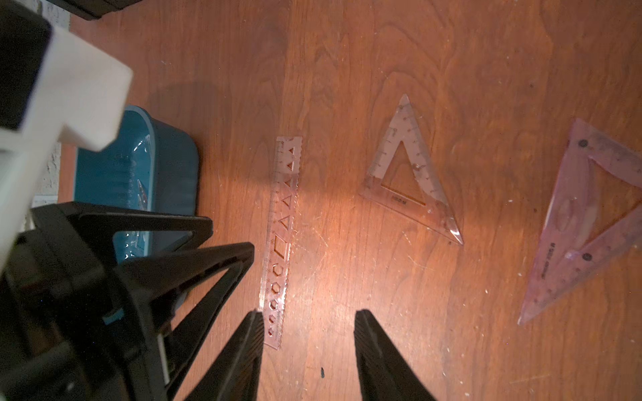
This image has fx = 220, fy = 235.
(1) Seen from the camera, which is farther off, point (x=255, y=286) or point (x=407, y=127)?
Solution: Of point (x=255, y=286) and point (x=407, y=127), the more distant from the viewpoint is point (x=255, y=286).
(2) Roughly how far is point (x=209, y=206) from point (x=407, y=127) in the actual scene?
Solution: The 3D distance between point (x=209, y=206) and point (x=407, y=127) comes to 23.2 cm.
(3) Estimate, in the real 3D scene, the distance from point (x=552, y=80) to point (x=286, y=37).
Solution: Taking depth into account, point (x=552, y=80) and point (x=286, y=37) are 22.3 cm apart.
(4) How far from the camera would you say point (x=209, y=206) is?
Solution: The picture puts point (x=209, y=206) at a depth of 27.5 cm.
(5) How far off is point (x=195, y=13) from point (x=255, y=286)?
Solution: From point (x=255, y=286) to point (x=195, y=13) it is 32.9 cm.
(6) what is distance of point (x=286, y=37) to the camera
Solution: Point (x=286, y=37) appears at a camera distance of 23.5 cm.
